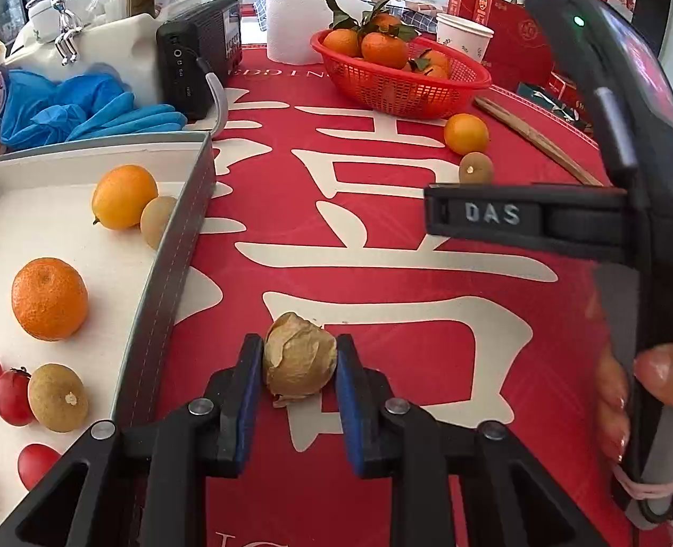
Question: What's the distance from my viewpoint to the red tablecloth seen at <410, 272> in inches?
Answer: Approx. 6.3 inches

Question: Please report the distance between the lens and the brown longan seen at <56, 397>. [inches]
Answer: Approx. 3.1 inches

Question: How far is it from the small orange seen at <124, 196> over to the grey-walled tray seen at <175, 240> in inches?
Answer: Approx. 1.8 inches

